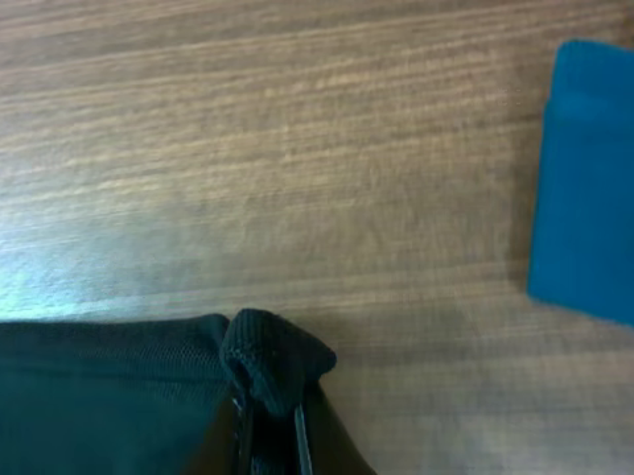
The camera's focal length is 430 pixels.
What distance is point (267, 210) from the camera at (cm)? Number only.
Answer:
14.3
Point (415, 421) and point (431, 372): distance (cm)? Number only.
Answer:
1.4
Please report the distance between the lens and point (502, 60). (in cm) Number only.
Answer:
14.9
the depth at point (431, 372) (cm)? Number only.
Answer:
12.7
